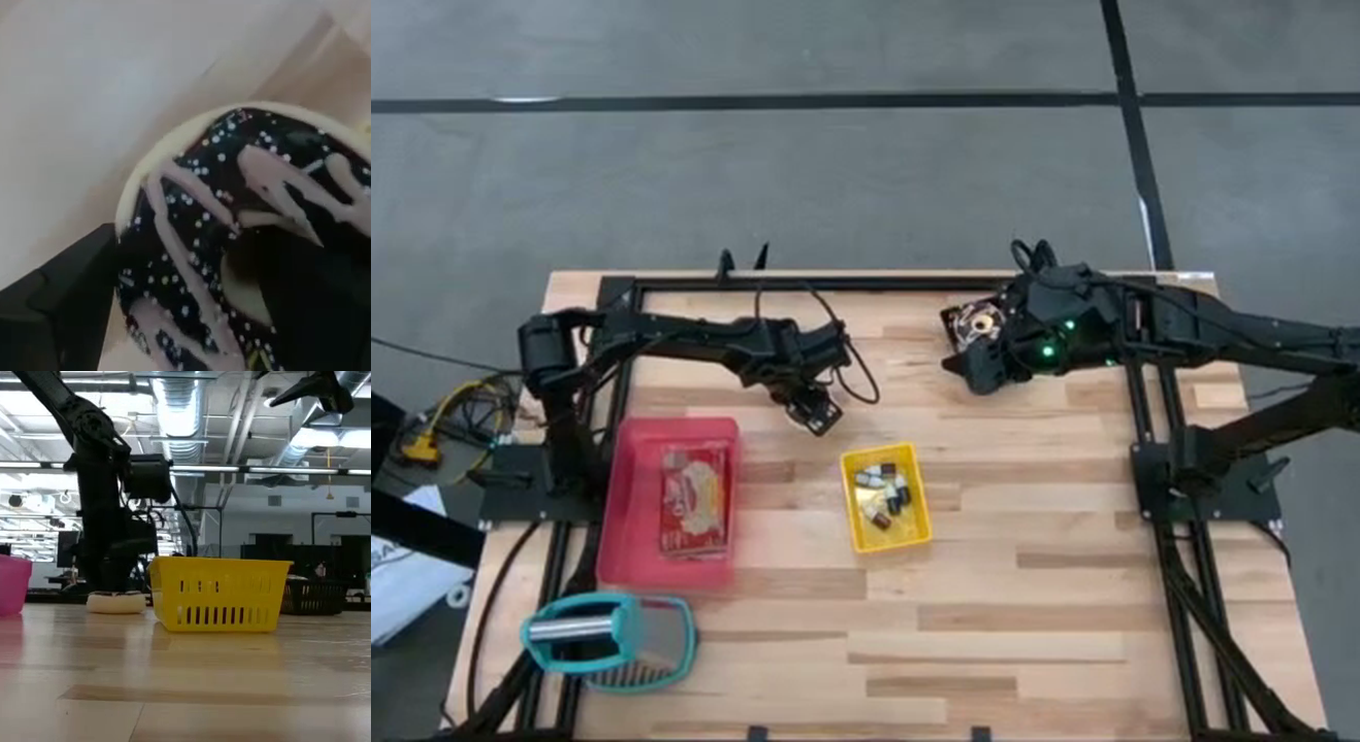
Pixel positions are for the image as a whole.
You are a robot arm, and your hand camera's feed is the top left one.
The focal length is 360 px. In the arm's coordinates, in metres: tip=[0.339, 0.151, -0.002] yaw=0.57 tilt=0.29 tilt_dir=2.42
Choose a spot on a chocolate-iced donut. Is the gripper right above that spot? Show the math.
Chocolate-iced donut: pixel (287, 181)
Going straight down, the gripper lands at: (189, 236)
Error right in the image ≈ 0.023 m
Error up in the image ≈ 0.019 m
Image right, in the arm's axes = (cos(yaw), sin(yaw)) = (cos(0.57), sin(0.57)) = (0.842, 0.540)
Image up, in the arm's axes = (-sin(yaw), cos(yaw)) = (-0.540, 0.842)
Move = error right · image right + error up · image up = 0.023 · (0.842, 0.540) + 0.019 · (-0.540, 0.842) = (0.009, 0.028) m
Goal = tip + move = (0.339, 0.151) + (0.009, 0.028) = (0.348, 0.179) m
Distance to move = √(0.009² + 0.028²) = 0.029 m
Lined up (within 0.02 m)? 0.029 ≥ 0.02, so no
